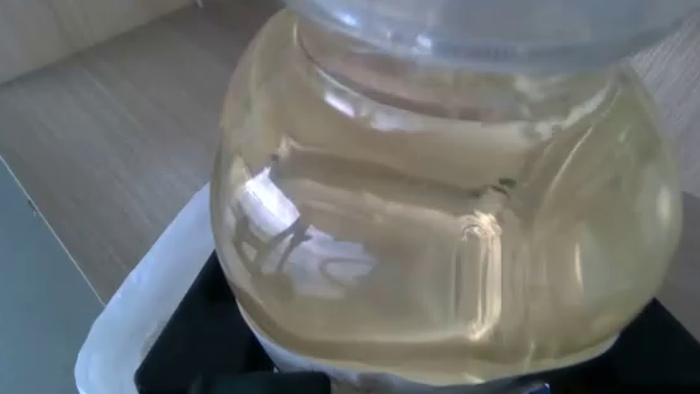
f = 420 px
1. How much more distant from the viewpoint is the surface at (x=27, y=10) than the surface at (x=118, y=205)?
83 mm.
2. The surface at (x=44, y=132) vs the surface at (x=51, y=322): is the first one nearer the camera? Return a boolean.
True
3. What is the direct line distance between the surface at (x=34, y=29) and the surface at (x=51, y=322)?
897 mm.
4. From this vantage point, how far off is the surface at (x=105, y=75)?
563 mm.
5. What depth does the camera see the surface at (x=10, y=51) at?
515 mm.
